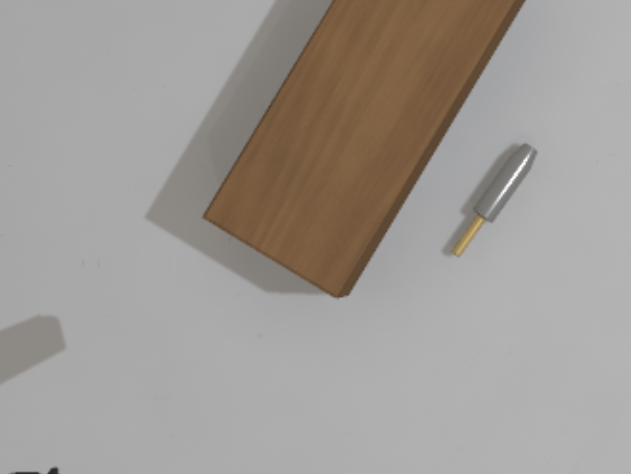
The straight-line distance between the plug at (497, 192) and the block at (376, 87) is 64 millimetres.
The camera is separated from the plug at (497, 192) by 362 millimetres.
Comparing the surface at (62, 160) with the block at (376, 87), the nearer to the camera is the block at (376, 87).
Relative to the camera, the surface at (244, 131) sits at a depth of 387 millimetres.
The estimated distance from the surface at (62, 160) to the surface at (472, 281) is 168 millimetres.
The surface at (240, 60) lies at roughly 388 millimetres from the camera.
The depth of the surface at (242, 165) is 344 millimetres.
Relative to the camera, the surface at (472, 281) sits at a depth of 372 millimetres.
